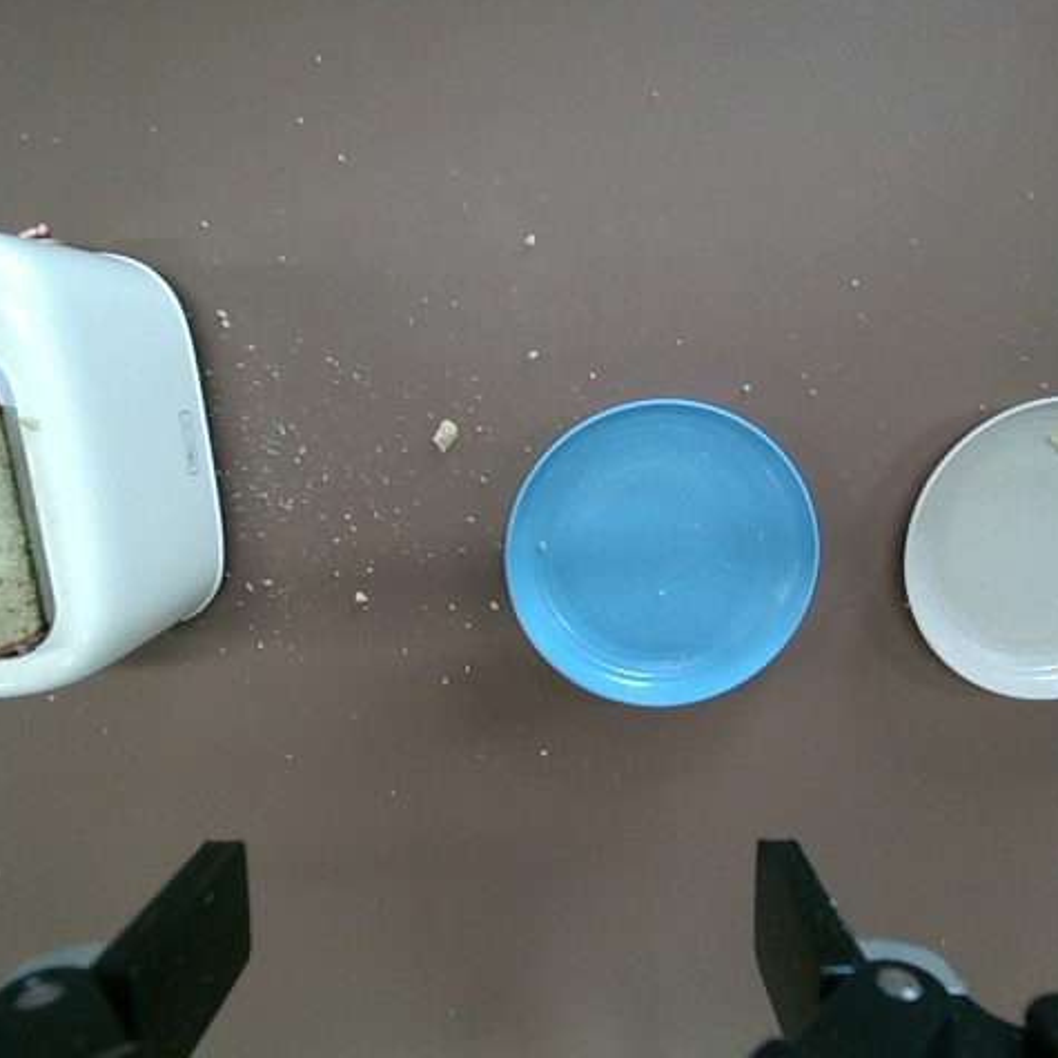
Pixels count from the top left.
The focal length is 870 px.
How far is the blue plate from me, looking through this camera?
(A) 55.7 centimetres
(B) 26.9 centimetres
(A)
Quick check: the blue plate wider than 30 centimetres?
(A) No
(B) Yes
(A)
